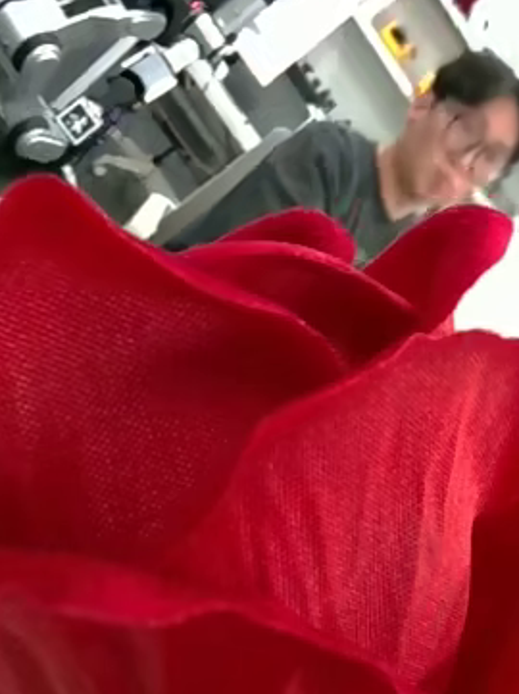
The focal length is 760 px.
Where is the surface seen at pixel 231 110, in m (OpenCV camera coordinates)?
(-0.106, -0.879, 2.905)

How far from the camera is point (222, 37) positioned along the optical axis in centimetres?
211.2

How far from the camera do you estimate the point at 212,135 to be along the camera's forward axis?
11.397 feet

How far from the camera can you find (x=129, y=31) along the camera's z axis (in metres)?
2.080

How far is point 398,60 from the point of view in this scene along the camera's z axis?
5391 mm

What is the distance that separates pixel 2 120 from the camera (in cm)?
226.6

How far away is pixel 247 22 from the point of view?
213.7cm

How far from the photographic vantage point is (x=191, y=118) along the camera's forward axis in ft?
11.514

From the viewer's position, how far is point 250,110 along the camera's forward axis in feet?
10.127

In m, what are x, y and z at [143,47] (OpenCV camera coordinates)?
(-0.321, -0.821, 2.138)

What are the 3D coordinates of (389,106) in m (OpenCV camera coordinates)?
(0.903, -1.668, 5.450)

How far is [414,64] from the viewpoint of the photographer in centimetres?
532.6
